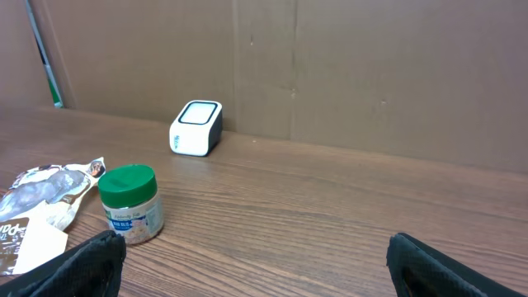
A bar sliding in from the right side of the image would reach which one last, the jar or the pouch? Answer: the pouch
Which direction should the jar be nudged, left or right, to bring it sideways toward the pouch in the picture? Answer: left
